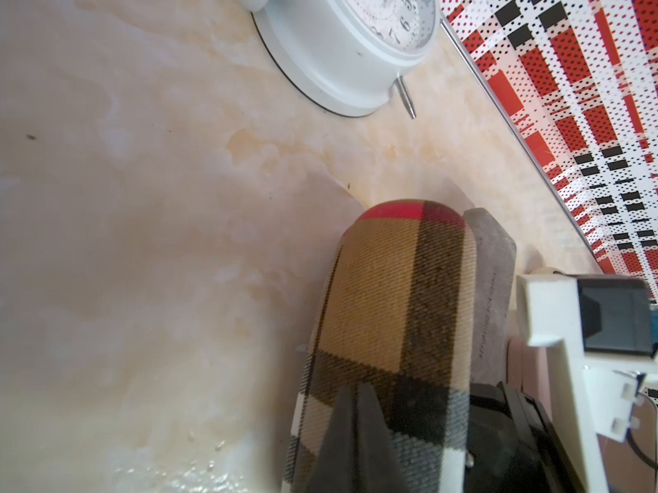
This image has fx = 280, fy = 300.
Give an estimate of the distance between pixel (223, 427) and pixel (105, 213). [cm] No need to be exact.

10 cm

Need depth of pixel (249, 423) from the camera. [cm] No need to be exact.

14 cm

How far back from the lens is pixel (105, 213), in cm? No need to be exact.

12 cm

How far from the camera would you say pixel (609, 289) is, in cm? No need to be exact.

11 cm

What's the range from the camera to pixel (223, 427), in cm? No need to be exact.

14 cm

What distance separates pixel (136, 24) from pixel (609, 289), in cm? No need to be exact.

24 cm

